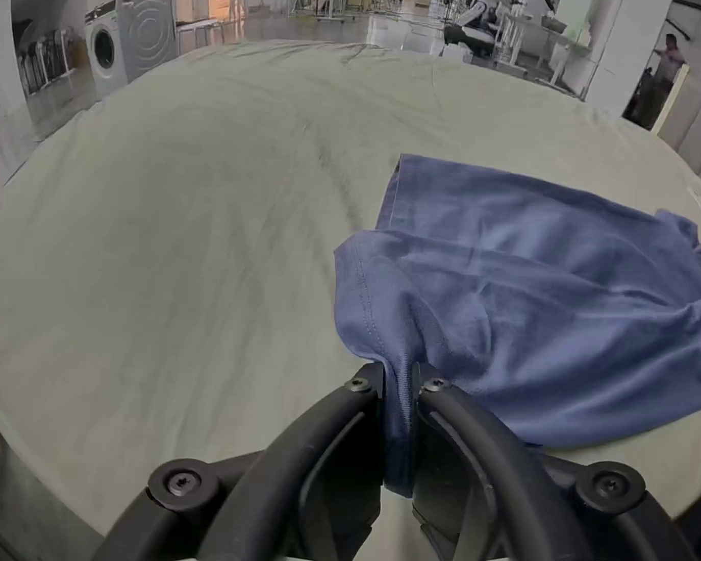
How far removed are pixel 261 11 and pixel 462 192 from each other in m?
7.105

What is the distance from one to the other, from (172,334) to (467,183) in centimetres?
29.9

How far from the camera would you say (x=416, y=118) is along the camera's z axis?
39.0cm

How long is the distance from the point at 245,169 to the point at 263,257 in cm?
13.1

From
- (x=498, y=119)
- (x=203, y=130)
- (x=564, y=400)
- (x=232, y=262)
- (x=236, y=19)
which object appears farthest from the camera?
(x=236, y=19)

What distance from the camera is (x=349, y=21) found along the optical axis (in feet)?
12.362

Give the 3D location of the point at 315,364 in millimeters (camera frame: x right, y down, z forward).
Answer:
(-24, 55, 186)

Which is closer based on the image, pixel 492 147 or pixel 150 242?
pixel 150 242

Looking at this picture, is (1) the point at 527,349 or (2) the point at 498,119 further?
(2) the point at 498,119

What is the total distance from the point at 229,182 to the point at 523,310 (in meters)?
0.297

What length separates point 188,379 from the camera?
0.175 meters

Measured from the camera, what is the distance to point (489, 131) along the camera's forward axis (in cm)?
39.0

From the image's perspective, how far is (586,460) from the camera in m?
0.124

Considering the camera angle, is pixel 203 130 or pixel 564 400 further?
pixel 203 130

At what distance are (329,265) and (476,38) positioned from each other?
4085mm

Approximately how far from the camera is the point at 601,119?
1.877 ft

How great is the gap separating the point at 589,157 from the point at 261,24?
558.7 centimetres

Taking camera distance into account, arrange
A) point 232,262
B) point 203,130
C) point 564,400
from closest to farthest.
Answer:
1. point 564,400
2. point 232,262
3. point 203,130

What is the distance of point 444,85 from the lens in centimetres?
51.3

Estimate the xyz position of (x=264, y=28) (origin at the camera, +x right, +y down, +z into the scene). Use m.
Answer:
(-1.583, -3.873, 3.335)

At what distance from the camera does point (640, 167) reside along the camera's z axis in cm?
41.2

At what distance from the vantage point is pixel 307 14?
3886 millimetres

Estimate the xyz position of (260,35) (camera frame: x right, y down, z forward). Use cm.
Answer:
(-142.9, -331.4, 299.1)
